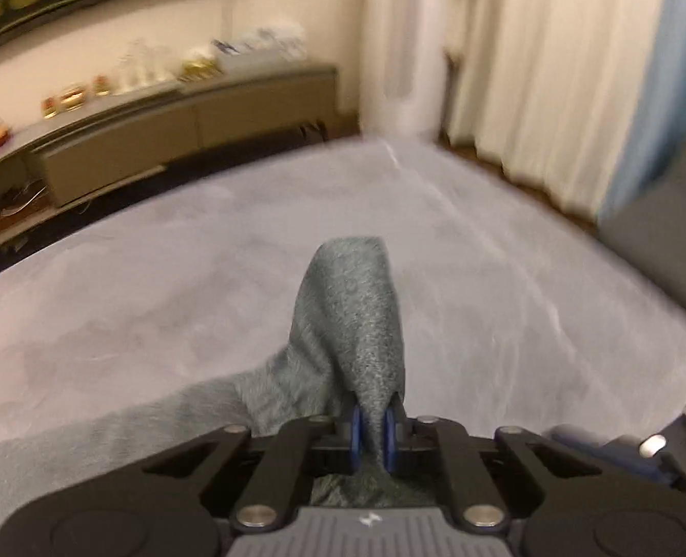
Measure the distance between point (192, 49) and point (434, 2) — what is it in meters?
0.978

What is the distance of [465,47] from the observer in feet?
4.689

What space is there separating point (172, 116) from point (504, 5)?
1323 mm

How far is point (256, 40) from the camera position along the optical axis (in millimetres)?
1341

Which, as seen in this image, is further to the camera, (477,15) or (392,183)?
(477,15)

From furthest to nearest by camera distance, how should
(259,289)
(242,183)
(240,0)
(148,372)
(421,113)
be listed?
(421,113), (240,0), (242,183), (259,289), (148,372)

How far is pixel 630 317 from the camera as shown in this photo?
0.272m

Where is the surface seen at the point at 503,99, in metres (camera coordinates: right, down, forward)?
(0.667, -0.791, 1.427)

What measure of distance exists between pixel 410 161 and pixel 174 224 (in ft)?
0.976

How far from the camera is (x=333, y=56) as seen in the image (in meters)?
1.607

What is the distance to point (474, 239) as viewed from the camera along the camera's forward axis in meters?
0.349

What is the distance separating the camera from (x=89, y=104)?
3.412ft

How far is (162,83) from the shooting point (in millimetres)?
1135

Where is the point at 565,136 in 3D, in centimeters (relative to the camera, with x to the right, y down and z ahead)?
(85.8, -58.6, 126.3)

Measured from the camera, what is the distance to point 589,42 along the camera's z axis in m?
0.990

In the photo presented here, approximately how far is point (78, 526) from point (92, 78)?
1.629 m

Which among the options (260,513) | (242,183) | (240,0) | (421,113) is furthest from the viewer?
(421,113)

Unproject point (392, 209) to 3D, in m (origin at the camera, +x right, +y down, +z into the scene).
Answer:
(0.049, -0.070, 0.384)

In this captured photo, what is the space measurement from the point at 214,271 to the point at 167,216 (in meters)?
0.119

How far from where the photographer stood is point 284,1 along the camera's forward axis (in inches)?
52.04

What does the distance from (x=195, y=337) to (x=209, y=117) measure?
1184 millimetres

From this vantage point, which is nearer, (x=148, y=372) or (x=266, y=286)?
(x=148, y=372)

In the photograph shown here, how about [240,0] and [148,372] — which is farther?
[240,0]
